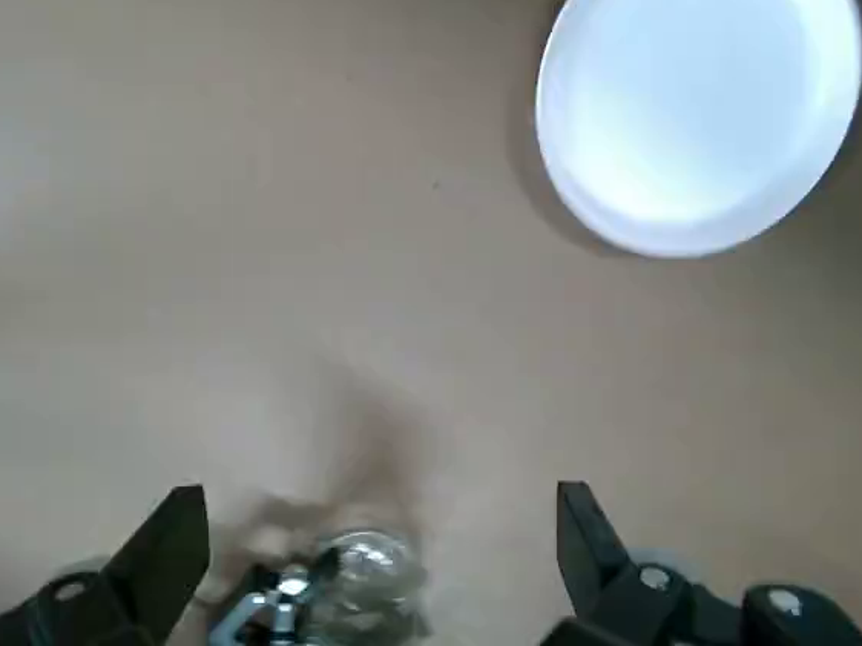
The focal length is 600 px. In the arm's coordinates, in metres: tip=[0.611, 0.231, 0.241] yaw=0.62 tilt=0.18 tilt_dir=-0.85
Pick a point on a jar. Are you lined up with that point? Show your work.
Jar: at (364, 573)
Where the gripper would land: (399, 257)
Error right in the image ≈ -0.033 m
Error up in the image ≈ -0.249 m
Image right, in the arm's axes = (cos(yaw), sin(yaw)) = (cos(0.62), sin(0.62)) = (0.814, 0.581)
Image up, in the arm's axes = (-sin(yaw), cos(yaw)) = (-0.581, 0.814)
Move = error right · image right + error up · image up = -0.033 · (0.814, 0.581) + (-0.249) · (-0.581, 0.814) = (0.118, -0.222) m
Target = tip + move = (0.611, 0.231) + (0.118, -0.222) = (0.729, 0.009) m
Length of the move = √(0.118² + (-0.222)²) = 0.251 m
Lined up (within 0.02 m)? 0.251 ≥ 0.02, so no
